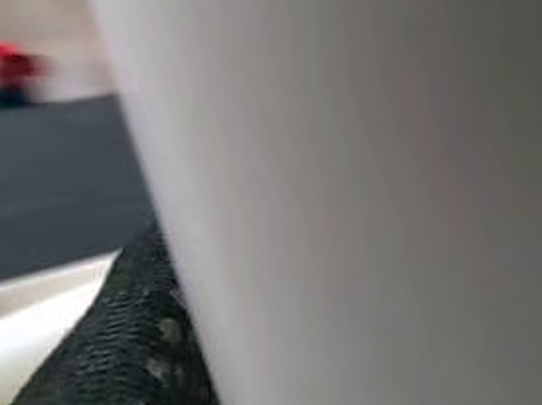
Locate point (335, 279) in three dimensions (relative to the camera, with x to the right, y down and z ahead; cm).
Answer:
(0.4, 0.5, 5.3)

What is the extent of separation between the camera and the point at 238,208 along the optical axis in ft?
0.18

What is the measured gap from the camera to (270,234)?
0.05m

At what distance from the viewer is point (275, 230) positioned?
5.3 centimetres

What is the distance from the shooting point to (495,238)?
0.154 feet

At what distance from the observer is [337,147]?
0.157 ft

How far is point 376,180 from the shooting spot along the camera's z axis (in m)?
0.05

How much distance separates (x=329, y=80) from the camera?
0.151 feet

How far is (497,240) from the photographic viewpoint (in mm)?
47

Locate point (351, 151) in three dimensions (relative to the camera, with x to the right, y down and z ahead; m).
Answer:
(0.005, -0.003, 0.048)

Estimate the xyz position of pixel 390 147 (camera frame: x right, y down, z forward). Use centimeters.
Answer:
(0.7, -0.3, 4.6)

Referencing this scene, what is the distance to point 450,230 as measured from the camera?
48 mm
